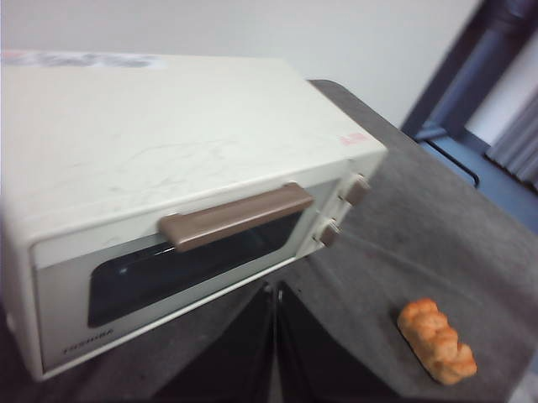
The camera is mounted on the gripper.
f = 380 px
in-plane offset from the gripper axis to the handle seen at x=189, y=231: left 5.9 cm, then down 3.8 cm
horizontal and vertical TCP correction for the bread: right 20.3 cm, then down 26.3 cm
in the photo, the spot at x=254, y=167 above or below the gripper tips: above
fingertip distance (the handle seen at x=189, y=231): 14.8 cm
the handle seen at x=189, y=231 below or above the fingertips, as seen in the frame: above
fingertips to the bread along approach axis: 25.6 cm
